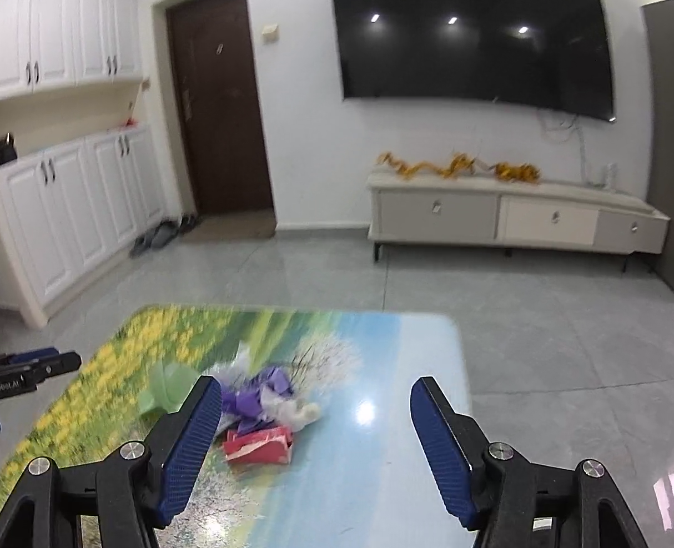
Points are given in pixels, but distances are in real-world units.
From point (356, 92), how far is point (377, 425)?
1660mm

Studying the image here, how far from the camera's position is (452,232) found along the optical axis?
63.41 inches

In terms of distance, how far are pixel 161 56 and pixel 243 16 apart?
0.742m

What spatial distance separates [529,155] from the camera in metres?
1.605

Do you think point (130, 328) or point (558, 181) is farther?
point (558, 181)

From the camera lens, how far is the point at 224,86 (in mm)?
2320

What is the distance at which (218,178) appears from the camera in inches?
106.12

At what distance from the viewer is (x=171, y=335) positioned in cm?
51.7

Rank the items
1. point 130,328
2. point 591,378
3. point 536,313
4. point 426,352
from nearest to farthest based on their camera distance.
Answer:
point 426,352 → point 130,328 → point 591,378 → point 536,313

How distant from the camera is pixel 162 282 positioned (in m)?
1.779

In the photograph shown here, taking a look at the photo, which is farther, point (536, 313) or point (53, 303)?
point (53, 303)

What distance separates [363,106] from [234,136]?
128.5cm

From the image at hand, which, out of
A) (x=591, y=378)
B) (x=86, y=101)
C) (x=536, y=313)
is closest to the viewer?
(x=591, y=378)

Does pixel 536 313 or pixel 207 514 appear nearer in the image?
pixel 207 514

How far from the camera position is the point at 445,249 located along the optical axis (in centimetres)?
183.3

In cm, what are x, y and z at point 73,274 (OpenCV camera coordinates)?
(-165.9, -2.7, 169.7)

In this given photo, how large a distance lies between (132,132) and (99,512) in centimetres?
282.7

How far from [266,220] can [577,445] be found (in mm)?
2346

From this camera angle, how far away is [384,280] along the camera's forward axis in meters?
1.579

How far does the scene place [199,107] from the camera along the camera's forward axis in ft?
7.998

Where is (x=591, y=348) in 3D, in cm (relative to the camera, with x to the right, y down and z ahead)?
(96.8, 26.0, 100.9)

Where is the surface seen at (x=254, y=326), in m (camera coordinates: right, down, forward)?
(-0.129, 0.082, 0.521)

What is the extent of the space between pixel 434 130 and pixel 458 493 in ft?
6.069
